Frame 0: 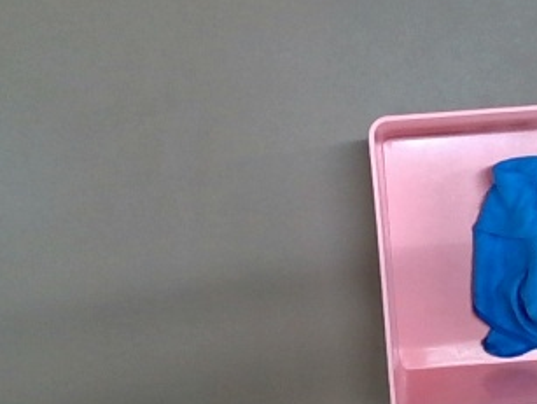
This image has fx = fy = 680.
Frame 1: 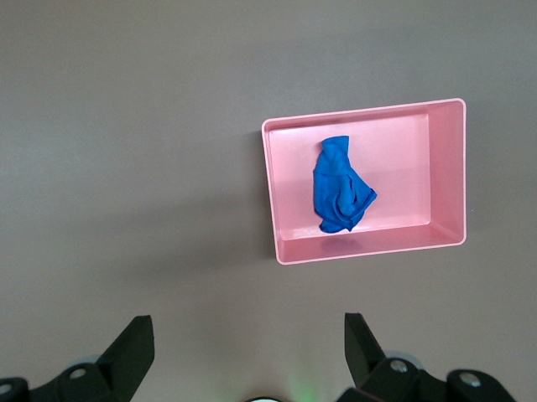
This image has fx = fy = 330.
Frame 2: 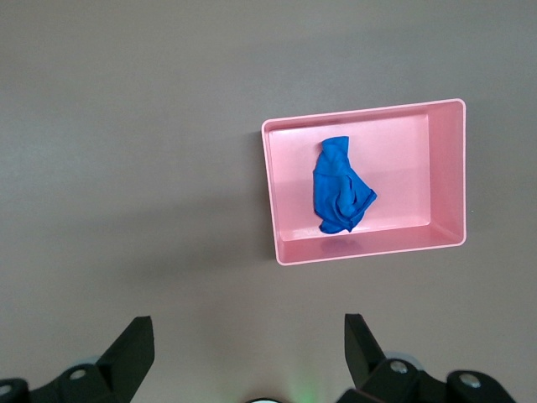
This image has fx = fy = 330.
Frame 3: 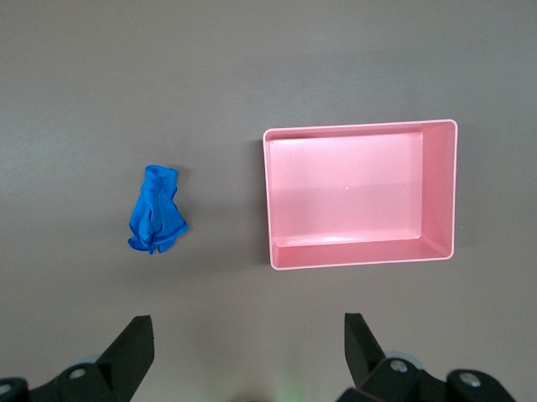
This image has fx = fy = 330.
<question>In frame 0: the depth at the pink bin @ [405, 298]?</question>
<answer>61.7 cm</answer>
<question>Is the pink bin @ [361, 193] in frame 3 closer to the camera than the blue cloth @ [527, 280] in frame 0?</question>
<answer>no</answer>
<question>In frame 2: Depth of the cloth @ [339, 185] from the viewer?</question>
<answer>58.5 cm</answer>
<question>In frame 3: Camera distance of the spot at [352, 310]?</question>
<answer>68.6 cm</answer>
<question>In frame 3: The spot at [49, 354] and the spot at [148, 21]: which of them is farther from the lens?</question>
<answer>the spot at [49, 354]</answer>
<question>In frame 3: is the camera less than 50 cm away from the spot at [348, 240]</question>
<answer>no</answer>
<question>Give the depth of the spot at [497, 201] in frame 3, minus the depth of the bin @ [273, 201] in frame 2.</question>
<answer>8.6 cm</answer>
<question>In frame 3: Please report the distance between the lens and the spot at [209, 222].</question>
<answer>65.4 cm</answer>
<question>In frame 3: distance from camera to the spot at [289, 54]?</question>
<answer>60.0 cm</answer>
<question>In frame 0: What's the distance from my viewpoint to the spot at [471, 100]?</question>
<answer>59.2 cm</answer>
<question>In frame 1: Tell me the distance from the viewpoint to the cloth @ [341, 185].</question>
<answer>58.4 cm</answer>
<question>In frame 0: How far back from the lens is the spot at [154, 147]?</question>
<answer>64.0 cm</answer>
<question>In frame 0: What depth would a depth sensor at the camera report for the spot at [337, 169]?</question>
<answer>61.6 cm</answer>
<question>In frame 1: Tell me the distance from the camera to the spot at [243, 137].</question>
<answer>60.5 cm</answer>
